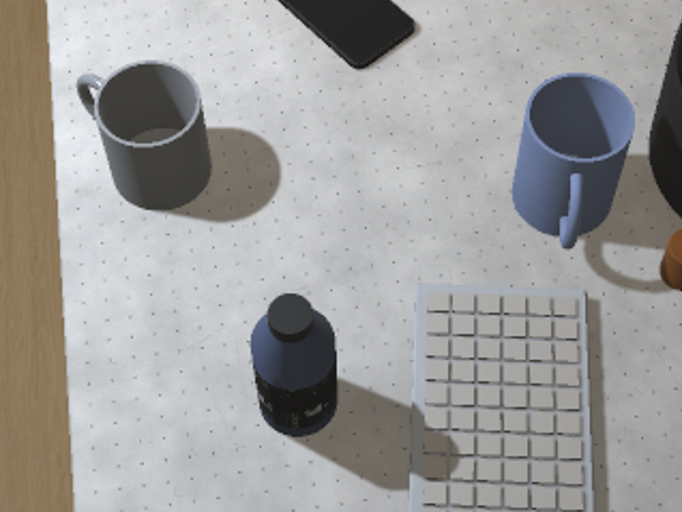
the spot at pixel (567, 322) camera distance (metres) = 1.042
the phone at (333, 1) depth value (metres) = 1.209
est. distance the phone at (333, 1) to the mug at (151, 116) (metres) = 0.196
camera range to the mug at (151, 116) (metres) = 1.135
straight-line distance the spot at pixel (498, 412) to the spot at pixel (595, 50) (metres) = 0.355
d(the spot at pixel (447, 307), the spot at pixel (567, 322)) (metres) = 0.090
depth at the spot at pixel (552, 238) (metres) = 1.098
